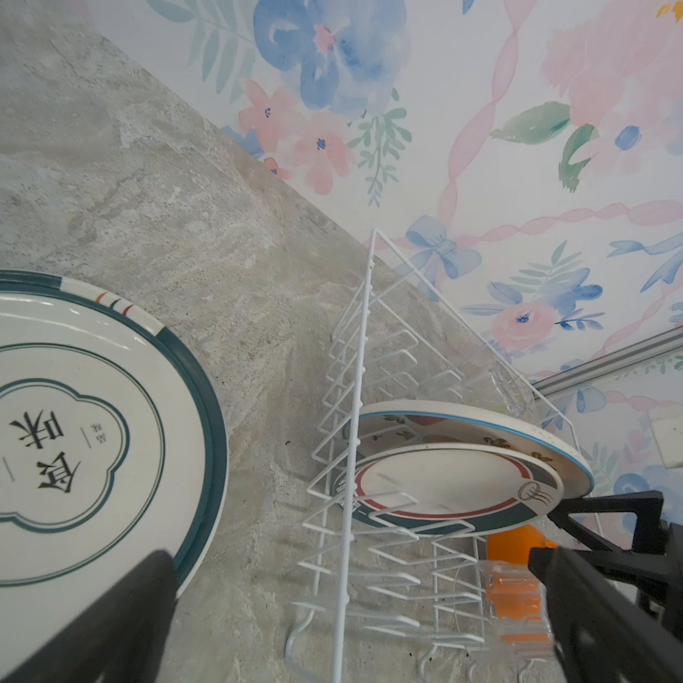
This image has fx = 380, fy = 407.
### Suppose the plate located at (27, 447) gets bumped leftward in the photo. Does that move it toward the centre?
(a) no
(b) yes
a

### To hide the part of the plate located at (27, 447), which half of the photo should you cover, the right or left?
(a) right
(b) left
b

